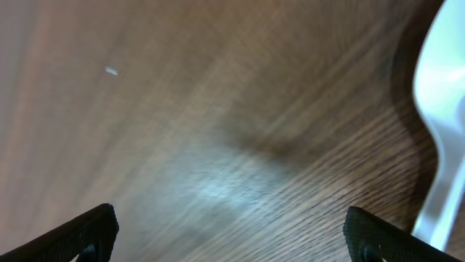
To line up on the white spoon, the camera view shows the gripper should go up.
